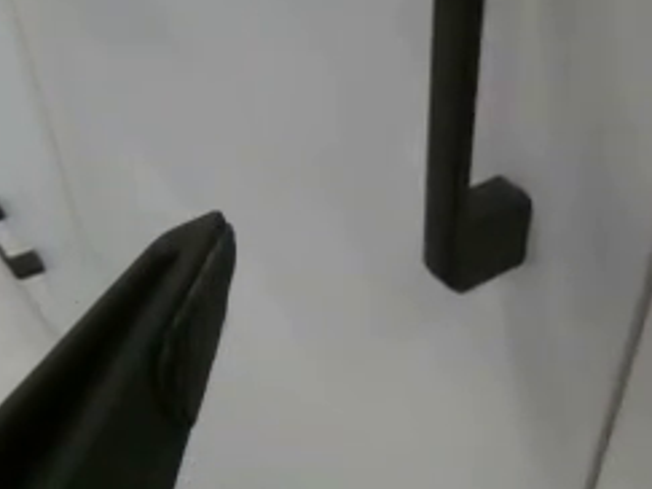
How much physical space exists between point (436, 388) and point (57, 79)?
0.289 metres

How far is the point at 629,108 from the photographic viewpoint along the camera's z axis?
0.138 metres

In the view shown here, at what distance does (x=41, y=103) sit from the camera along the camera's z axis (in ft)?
1.648

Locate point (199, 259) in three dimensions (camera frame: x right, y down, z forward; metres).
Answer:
(-0.015, 0.002, 0.115)

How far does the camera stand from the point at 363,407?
0.289 m

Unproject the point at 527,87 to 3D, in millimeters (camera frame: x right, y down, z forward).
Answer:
(37, -29, 158)

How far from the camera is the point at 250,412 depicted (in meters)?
0.407

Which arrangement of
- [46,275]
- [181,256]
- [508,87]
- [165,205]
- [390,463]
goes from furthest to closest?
[46,275] > [165,205] > [390,463] > [508,87] > [181,256]

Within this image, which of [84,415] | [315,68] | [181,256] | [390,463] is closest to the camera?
[84,415]

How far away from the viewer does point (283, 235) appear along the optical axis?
11.28 inches

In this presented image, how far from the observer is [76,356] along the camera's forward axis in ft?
0.320

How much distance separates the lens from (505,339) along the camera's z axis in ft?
0.647

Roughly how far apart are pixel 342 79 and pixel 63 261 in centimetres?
48.5

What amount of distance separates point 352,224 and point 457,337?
0.148 ft

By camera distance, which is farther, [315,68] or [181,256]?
[315,68]

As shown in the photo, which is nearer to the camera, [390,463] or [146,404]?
[146,404]

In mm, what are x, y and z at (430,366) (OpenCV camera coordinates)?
(28, 33, 235)

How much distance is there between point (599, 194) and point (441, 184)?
1.19 inches

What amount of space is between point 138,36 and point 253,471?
0.733 ft

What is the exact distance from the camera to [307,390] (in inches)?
12.95

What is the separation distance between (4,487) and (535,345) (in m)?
0.126

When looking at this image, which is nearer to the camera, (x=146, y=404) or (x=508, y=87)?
(x=146, y=404)

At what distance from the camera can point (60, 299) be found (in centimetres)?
74.4
